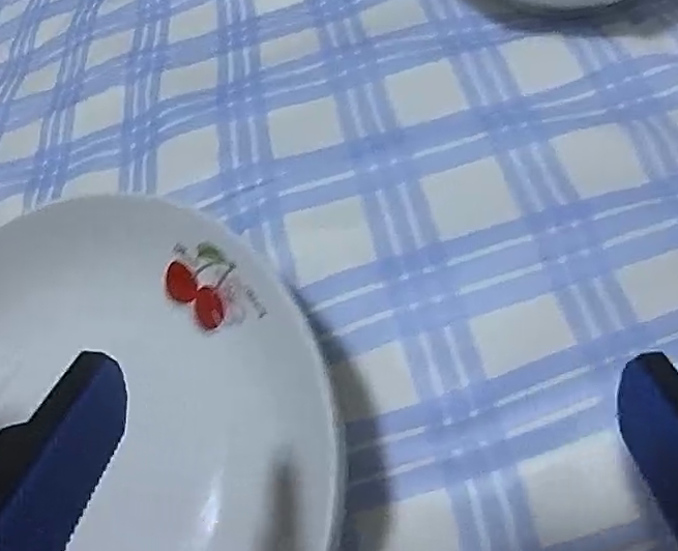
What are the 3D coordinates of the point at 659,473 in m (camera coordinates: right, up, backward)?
(0.052, -0.035, -0.093)

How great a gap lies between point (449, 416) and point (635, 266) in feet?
0.25

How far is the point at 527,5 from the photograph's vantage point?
259mm

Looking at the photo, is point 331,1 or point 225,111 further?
point 331,1

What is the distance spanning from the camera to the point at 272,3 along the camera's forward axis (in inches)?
12.23

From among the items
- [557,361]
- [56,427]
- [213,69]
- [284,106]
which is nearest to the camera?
[56,427]

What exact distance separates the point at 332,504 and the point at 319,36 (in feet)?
0.71

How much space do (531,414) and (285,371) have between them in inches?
2.86

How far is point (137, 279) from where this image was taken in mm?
225

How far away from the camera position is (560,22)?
0.826 ft

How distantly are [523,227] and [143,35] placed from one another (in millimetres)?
239

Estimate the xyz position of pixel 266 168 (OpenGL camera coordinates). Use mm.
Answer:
(-28, 41, -246)

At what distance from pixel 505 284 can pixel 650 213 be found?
0.190 ft

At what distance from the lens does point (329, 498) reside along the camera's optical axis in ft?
0.50

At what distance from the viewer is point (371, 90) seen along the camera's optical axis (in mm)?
257

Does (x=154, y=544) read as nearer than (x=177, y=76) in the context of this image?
Yes

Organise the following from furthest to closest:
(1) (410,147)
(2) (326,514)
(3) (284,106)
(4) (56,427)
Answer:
(3) (284,106) > (1) (410,147) > (2) (326,514) > (4) (56,427)

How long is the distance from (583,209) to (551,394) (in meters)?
0.07

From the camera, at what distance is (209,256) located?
204mm

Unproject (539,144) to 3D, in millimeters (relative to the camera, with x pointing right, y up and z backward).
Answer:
(74, 47, -223)

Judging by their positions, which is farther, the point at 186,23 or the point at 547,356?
the point at 186,23

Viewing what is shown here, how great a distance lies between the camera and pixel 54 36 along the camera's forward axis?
35.8 cm

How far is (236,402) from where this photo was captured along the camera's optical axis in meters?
0.20
